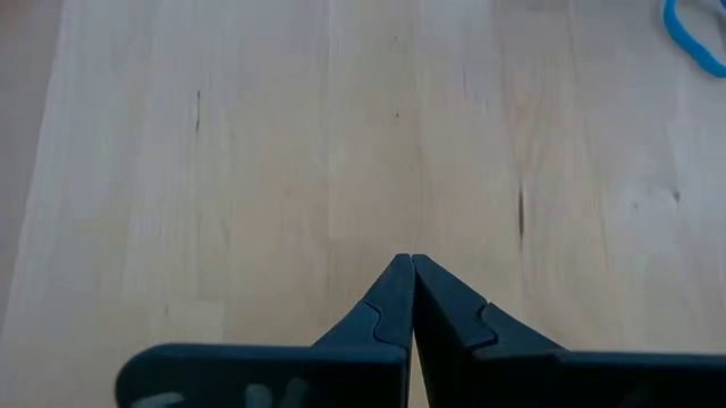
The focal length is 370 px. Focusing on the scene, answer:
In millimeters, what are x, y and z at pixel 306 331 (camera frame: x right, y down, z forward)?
(-27, 55, 165)

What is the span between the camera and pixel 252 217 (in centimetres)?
17.4

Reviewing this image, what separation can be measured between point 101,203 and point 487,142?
0.191m

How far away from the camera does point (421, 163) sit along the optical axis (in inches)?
7.35

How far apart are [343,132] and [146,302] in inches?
4.74

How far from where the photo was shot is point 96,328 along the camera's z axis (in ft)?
0.520

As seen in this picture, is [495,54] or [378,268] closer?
[378,268]

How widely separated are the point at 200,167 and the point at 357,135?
0.079 m

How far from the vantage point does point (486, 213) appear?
7.23 inches

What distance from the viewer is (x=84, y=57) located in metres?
0.185

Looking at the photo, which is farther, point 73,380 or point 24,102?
point 24,102

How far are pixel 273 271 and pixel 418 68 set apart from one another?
5.11 inches

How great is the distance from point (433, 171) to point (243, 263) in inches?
4.04

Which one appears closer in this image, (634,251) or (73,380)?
(73,380)

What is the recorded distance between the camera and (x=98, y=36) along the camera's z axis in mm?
188

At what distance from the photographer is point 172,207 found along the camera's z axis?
172 mm

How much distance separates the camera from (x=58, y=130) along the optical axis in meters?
0.176

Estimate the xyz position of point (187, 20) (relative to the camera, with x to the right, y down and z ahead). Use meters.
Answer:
(-0.095, -0.100, 0.194)

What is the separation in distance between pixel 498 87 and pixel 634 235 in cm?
10.4

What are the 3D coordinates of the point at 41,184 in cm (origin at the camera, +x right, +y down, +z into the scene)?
(-15.2, -1.1, 17.0)

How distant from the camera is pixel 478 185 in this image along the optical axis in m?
0.187
